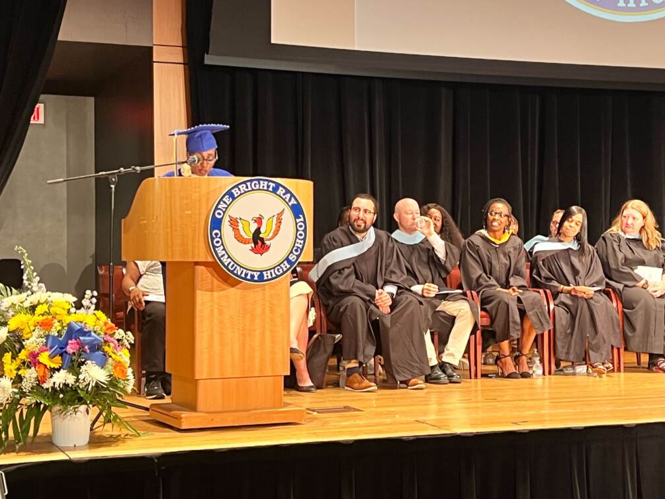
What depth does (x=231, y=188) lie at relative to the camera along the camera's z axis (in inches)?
144

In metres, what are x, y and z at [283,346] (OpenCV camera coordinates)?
(-0.21, 0.41, 3.84)

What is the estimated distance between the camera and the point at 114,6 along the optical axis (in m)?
7.25

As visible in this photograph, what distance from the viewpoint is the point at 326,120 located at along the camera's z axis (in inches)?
306

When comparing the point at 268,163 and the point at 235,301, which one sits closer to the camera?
the point at 235,301

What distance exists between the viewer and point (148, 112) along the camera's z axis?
24.3ft

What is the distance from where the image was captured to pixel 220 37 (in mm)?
6828

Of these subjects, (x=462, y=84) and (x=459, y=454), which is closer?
(x=459, y=454)

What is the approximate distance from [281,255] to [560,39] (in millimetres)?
4583

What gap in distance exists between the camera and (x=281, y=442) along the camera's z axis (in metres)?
3.33

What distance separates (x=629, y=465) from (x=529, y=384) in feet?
6.43

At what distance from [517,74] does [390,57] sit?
1.09 metres

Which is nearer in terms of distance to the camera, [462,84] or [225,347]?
[225,347]

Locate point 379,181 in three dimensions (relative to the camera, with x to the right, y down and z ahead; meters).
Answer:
(0.41, -0.60, 7.94)

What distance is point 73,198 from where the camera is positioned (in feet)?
31.5

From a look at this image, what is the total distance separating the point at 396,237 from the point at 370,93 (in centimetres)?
215

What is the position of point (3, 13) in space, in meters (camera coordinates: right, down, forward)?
(-2.27, -1.63, 6.28)

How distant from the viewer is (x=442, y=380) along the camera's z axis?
5.72 meters

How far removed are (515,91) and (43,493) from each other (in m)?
6.44

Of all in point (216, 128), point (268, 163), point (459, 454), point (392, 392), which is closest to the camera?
point (459, 454)

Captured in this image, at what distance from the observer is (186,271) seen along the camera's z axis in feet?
12.4

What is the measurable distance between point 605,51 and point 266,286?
4883mm

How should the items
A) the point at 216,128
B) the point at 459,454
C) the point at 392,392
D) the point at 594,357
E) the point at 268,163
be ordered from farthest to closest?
the point at 268,163
the point at 594,357
the point at 392,392
the point at 216,128
the point at 459,454
